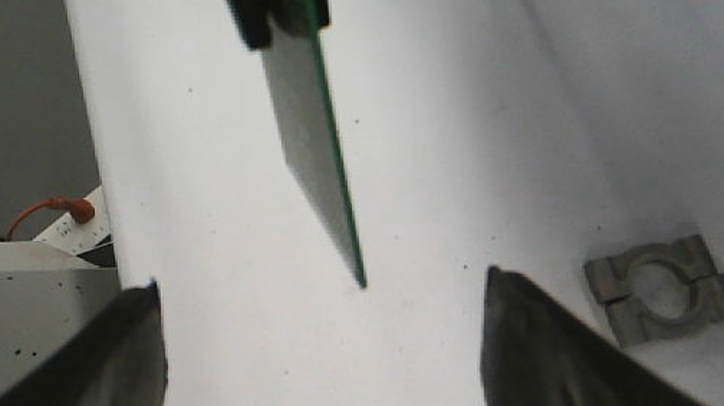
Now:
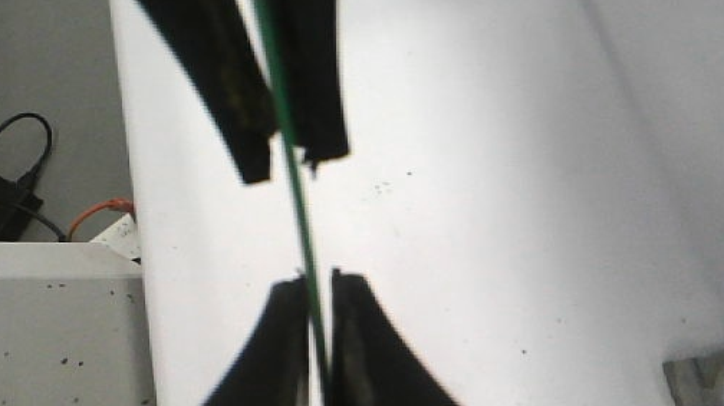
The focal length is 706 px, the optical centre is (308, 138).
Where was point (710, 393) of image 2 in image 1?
[623, 284]
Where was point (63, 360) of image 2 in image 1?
[17, 351]
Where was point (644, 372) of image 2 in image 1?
[570, 274]
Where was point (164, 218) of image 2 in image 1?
[128, 176]
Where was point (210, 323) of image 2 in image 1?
[179, 267]
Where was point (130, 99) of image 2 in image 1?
[85, 68]
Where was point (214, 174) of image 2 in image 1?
[174, 132]
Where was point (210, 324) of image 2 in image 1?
[179, 269]
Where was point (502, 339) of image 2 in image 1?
[446, 257]
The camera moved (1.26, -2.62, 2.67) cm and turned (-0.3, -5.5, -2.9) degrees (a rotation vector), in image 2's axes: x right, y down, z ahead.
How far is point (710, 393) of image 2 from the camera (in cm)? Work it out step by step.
Same point in image 1: (623, 284)
Lens distortion: small
Without the rotation = (623, 284) rotated by (0.3, 5.5, 2.9) degrees = (699, 305)
Shift in y = 305 - 393 = -88 px
Pixels from centre = 305 - 138 = 167 px
Depth = (focal length · move down - pixels from centre · move ahead) / shift = (706 · (-2.62) - 167 · 2.67) / (-88) = (-1849.72 - 445.89) / (-88) = -2295.61 / (-88) = 26.1 cm
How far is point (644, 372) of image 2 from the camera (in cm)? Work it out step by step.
Same point in image 1: (570, 274)
Lens distortion: small
Without the rotation = (570, 274) rotated by (0.3, 5.5, 2.9) degrees = (642, 291)
Shift in y = 291 - 372 = -81 px
Pixels from centre = 291 - 138 = 153 px
Depth = (focal length · move down - pixels from centre · move ahead) / shift = (706 · (-2.62) - 153 · 2.67) / (-81) = (-1849.72 - 408.51) / (-81) = -2258.23 / (-81) = 27.9 cm
